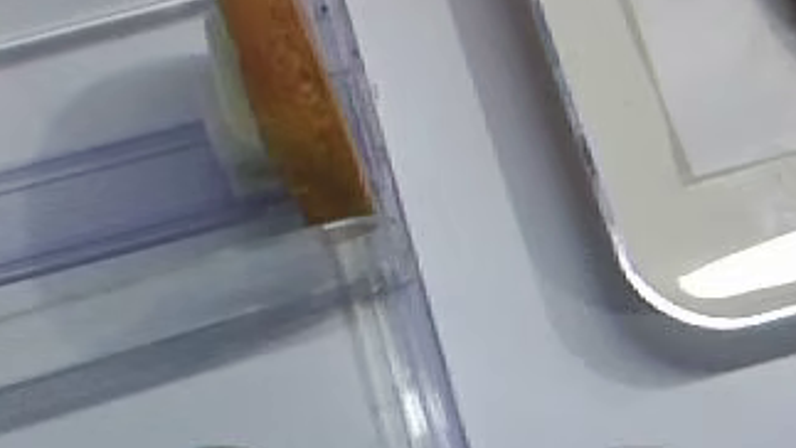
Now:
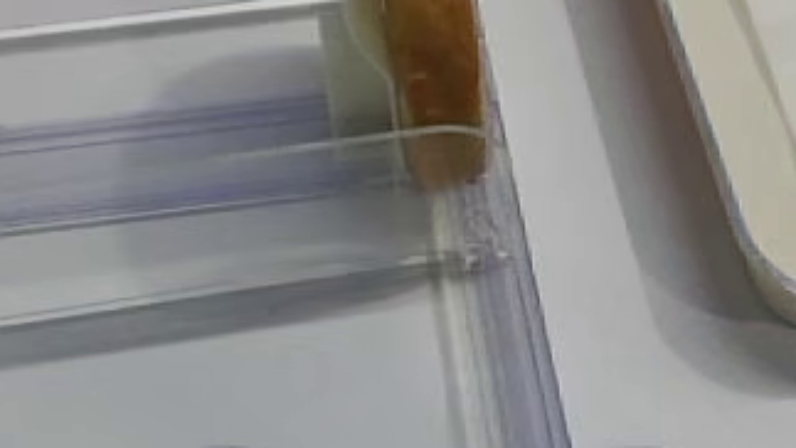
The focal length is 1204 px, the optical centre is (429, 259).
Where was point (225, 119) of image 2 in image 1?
[120, 151]
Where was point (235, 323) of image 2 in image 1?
[166, 374]
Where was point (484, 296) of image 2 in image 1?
[393, 317]
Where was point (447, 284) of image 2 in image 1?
[358, 308]
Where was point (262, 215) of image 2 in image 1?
[174, 256]
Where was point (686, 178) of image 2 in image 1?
[570, 168]
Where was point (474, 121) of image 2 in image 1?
[362, 212]
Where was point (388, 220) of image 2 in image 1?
[294, 248]
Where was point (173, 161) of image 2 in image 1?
[78, 205]
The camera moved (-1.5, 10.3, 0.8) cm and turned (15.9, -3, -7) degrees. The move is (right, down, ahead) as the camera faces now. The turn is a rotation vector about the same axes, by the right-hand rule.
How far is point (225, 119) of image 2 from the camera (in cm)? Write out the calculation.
Same point in image 1: (120, 151)
Lens distortion: small
Corrected for the turn = (120, 151) rotated by (-15.9, 3, 7) degrees = (179, 453)
Parallax in y = 453 - 119 = 334 px
Pixels from centre = 453 - 259 = 194 px
Depth = (focal length * move down - pixels from centre * move ahead) / parallax = (1204 * 10.3 - 194 * 0.8) / 334 = (12401.2 - 155.2) / 334 = 12246 / 334 = 36.7 cm
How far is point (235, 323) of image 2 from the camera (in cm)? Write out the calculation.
Same point in image 1: (166, 374)
Lens distortion: small
Corrected for the turn = (166, 374) rotated by (-15.9, 3, 7) degrees = (183, 694)
Parallax in y = 694 - 323 = 371 px
Pixels from centre = 694 - 259 = 435 px
Depth = (focal length * move down - pixels from centre * move ahead) / parallax = (1204 * 10.3 - 435 * 0.8) / 371 = (12401.2 - 348) / 371 = 12053.2 / 371 = 32.5 cm
